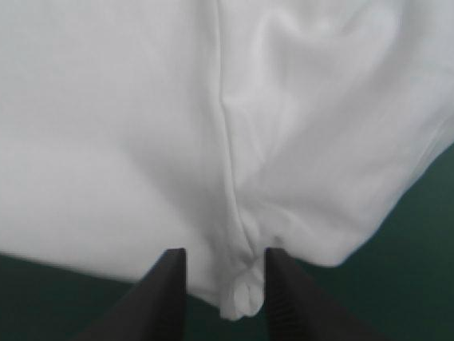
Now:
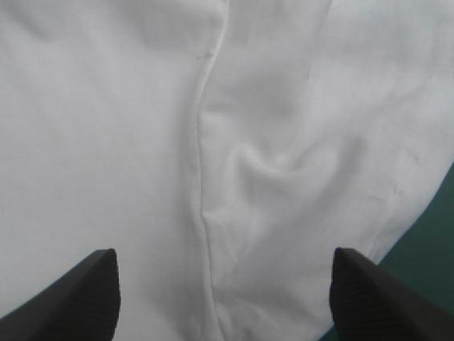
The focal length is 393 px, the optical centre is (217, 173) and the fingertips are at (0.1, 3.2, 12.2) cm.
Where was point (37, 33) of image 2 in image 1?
out of view
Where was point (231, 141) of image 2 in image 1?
[262, 8]
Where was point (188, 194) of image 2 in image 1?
[206, 74]
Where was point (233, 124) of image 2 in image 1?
out of view
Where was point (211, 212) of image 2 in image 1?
[234, 96]
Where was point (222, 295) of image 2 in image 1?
[246, 199]
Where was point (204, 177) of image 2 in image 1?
[225, 51]
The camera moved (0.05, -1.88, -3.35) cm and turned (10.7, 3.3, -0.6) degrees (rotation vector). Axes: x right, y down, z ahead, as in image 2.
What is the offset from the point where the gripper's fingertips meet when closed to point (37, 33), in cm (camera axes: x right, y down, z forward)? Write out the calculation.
Match in image 1: out of view, so can't triangulate
Depth by eye: about 19.8 cm
Right of the camera = (x - centre x) * depth / focal length = (37 - 217) * 19.8 / 393 = -9.1 cm
Down from the camera = (y - centre y) * depth / focal length = (33 - 173) * 19.8 / 393 = -7.1 cm
Offset = (right, down, depth) - fingertips = (-9.1, -7.1, 19.8) - (0.1, 3.2, 12.2) = (-9.2, -10.3, 7.6) cm
If I closed now, would that point be between the fingertips? no
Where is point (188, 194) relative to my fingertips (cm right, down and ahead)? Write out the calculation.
Match in image 1: (206, 74)
Lens distortion: small
Corrected for the turn = (206, 74) rotated by (-10.7, -3.3, 0.6) degrees = (184, 149)
Parallax in y = 149 - 194 = -45 px
Pixels from centre = 149 - 173 = -24 px
Depth = (focal length * move down - pixels from centre * move ahead) / parallax = (393 * (-1.88) - (-24) * (-3.35)) / (-45) = (-738.84 - 80.4) / (-45) = -819.24 / (-45) = 18.2 cm
Right of the camera = (x - centre x) * depth / focal length = (188 - 217) * 18.2 / 393 = -1.3 cm
Down from the camera = (y - centre y) * depth / focal length = (194 - 173) * 18.2 / 393 = 1.0 cm
Offset = (right, down, depth) - fingertips = (-1.3, 1.0, 18.2) - (0.1, 3.2, 12.2) = (-1.4, -2.2, 6.0) cm
If I closed now, would that point be between the fingertips? no
